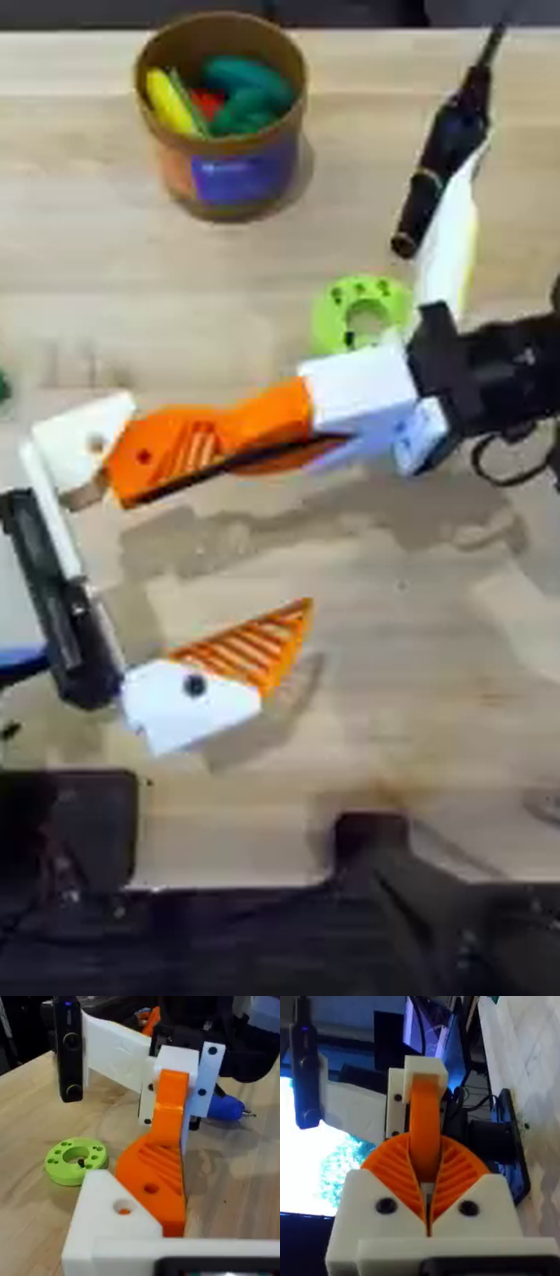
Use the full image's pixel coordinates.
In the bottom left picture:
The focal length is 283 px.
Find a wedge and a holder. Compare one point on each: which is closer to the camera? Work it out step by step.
Wedge: at (162, 1171), depth ≈ 16.5 cm
Holder: at (71, 1172), depth ≈ 37.8 cm
Compare the depths: 16.5 < 37.8
Closer to the camera: wedge
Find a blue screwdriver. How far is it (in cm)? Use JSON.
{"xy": [226, 1110], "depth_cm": 47.7}
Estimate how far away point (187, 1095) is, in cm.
21.7
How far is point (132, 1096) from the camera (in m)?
0.580
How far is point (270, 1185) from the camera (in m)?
0.384
